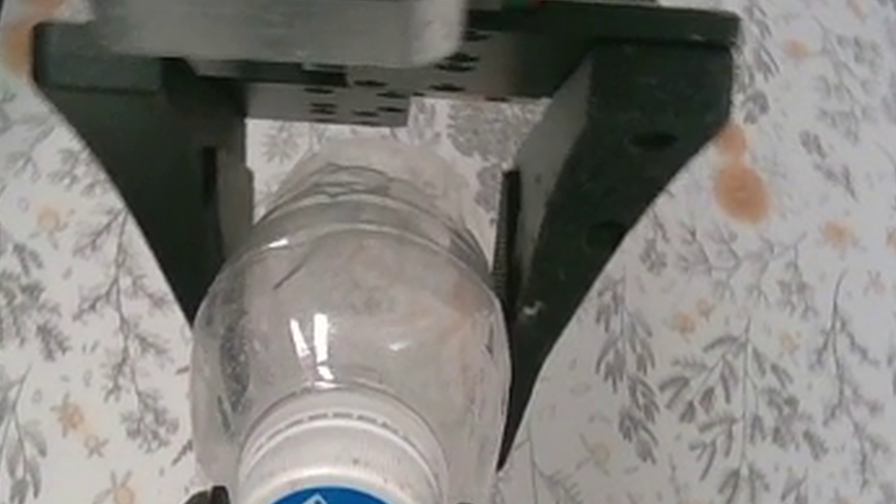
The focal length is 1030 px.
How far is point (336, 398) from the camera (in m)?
0.15
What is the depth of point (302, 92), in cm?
20.9
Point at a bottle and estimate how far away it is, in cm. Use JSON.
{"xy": [349, 370], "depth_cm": 16.2}
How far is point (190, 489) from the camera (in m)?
0.45
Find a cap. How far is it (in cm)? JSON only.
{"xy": [341, 479], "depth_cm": 13.3}
